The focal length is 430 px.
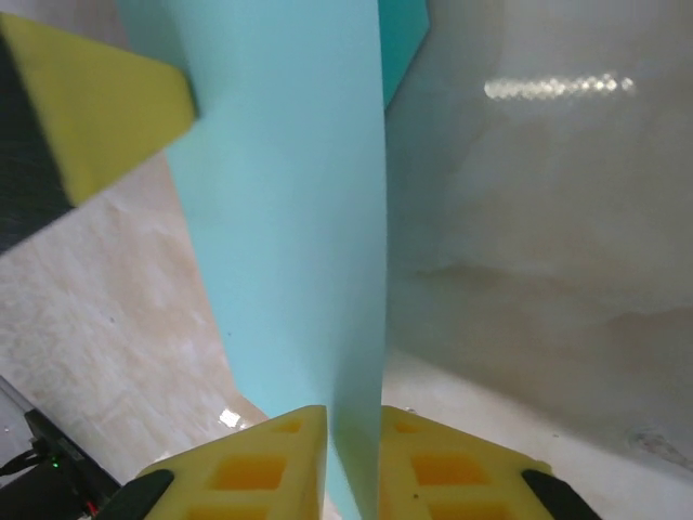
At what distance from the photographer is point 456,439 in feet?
0.239

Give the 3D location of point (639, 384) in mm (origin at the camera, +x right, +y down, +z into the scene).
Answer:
(54, 22, 77)

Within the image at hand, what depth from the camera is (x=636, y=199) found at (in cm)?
6.8

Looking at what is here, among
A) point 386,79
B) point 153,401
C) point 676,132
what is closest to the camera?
point 676,132

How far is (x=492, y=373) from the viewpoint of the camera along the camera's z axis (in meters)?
0.095

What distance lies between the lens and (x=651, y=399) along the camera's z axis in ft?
0.252

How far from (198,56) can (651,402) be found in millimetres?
124

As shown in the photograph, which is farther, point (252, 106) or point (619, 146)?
point (252, 106)

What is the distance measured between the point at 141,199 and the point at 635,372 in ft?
0.517

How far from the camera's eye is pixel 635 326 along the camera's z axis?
74 millimetres

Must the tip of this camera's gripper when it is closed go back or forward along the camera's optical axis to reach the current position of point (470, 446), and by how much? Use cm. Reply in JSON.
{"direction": "back", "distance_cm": 2.3}

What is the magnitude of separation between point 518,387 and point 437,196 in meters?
0.045

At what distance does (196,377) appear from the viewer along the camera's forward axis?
0.604ft

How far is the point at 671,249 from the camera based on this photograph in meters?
0.067

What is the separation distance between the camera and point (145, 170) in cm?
14.8

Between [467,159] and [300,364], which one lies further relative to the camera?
[300,364]

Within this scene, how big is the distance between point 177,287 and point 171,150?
0.182 ft

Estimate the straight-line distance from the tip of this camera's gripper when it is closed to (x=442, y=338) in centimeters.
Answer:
2.9

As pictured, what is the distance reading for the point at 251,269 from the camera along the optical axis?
0.421ft

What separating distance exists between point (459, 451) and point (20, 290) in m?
0.344

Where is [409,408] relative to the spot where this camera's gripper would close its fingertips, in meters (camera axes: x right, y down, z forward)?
(0.016, 0.003, 0.020)

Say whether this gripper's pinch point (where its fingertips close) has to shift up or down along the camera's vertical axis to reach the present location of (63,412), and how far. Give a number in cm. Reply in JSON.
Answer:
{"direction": "down", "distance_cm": 8.8}

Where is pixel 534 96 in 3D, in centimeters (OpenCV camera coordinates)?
(3.2, -2.8, 7.1)

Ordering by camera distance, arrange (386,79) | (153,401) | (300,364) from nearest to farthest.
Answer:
(386,79) → (300,364) → (153,401)

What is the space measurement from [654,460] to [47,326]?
34.0 centimetres

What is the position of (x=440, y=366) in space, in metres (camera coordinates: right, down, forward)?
(0.022, 0.025, 0.102)

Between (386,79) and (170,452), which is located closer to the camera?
(386,79)
